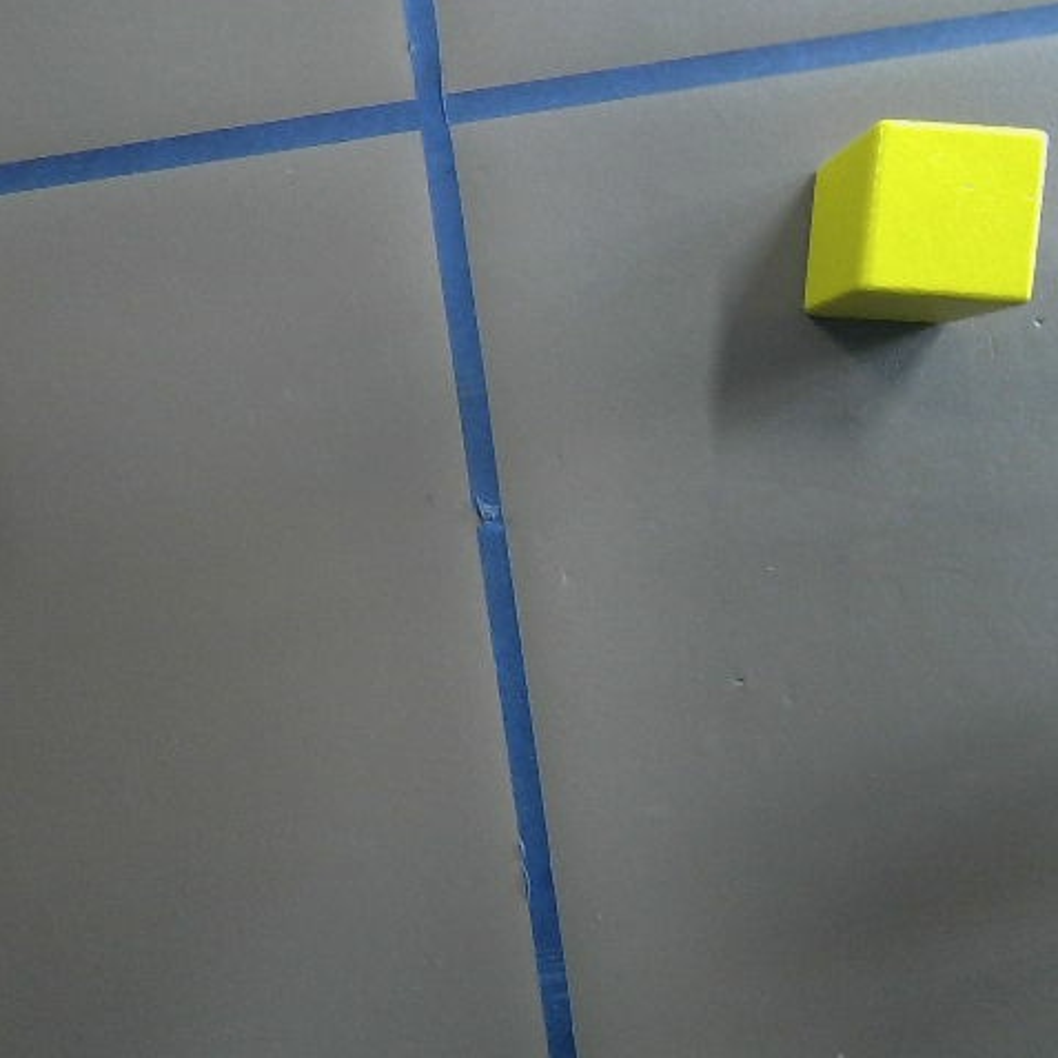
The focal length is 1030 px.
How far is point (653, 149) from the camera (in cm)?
33.5
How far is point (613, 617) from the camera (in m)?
0.349
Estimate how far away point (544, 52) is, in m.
0.333
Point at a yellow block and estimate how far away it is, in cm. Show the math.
Position in the image: (928, 205)
Edge pixels: (813, 214), (1036, 229)
Apparent span = sqrt((1036 - 813)**2 + (229 - 214)**2) = 224 px
Physical span ~ 6.4 cm
Distance from the camera = focal length * physical span / apparent span = 1030 * 6.4 / 224 = 29.4 cm
